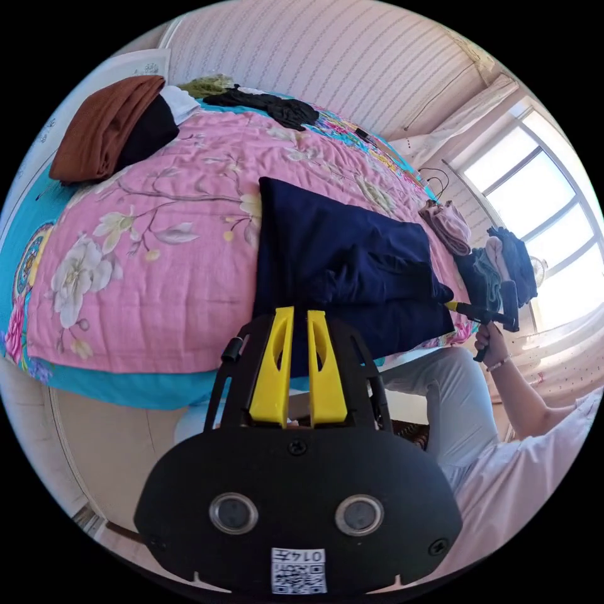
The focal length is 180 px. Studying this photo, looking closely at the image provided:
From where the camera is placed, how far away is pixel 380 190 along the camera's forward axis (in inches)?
19.74

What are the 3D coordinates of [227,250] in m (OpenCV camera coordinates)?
(-0.098, -0.074, 0.207)

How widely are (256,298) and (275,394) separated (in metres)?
0.14

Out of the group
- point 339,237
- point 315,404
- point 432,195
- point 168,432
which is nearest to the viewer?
point 315,404

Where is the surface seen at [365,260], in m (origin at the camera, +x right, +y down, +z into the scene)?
(0.091, -0.071, 0.250)

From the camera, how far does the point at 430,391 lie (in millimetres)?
407

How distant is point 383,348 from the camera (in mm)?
275

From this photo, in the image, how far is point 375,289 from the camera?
24.4 cm

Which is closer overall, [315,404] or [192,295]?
[315,404]

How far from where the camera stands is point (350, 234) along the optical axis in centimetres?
27.7

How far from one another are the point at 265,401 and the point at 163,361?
168mm

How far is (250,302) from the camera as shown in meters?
0.20

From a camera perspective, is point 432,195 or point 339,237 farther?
point 432,195

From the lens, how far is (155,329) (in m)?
0.15

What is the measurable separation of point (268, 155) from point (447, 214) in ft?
2.52

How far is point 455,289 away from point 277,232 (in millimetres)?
615

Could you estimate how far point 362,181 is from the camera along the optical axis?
0.47m

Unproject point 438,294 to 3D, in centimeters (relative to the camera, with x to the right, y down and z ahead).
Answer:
(29.7, -3.0, 32.6)

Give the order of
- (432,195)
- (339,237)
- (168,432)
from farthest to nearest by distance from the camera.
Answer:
1. (432,195)
2. (339,237)
3. (168,432)

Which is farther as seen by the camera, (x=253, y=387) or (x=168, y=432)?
(x=168, y=432)

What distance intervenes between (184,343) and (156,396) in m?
0.09

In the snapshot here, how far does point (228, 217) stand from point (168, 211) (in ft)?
0.29

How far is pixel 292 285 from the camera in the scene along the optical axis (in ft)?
0.68
